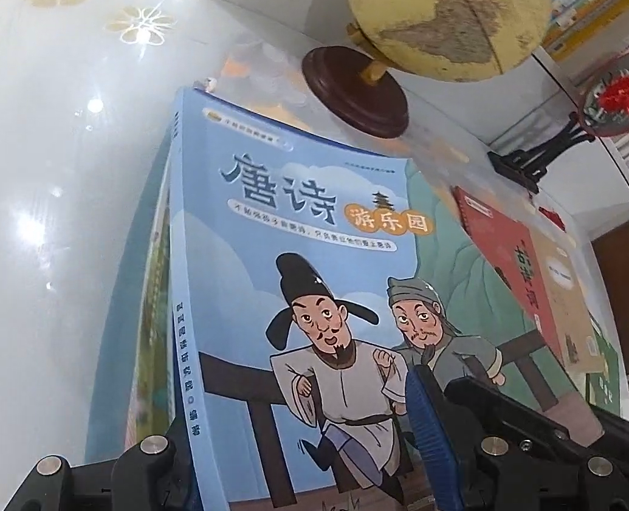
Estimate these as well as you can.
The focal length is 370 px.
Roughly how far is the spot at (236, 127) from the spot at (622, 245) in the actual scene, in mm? approximately 978 mm
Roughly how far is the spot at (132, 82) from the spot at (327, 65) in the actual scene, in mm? approximately 199 mm
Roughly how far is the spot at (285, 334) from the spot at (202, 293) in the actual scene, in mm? approximately 31 mm
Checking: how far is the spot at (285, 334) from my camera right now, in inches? approximately 5 in
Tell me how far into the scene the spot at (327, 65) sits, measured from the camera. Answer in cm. approximately 35 cm
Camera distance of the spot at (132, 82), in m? approximately 0.24 m
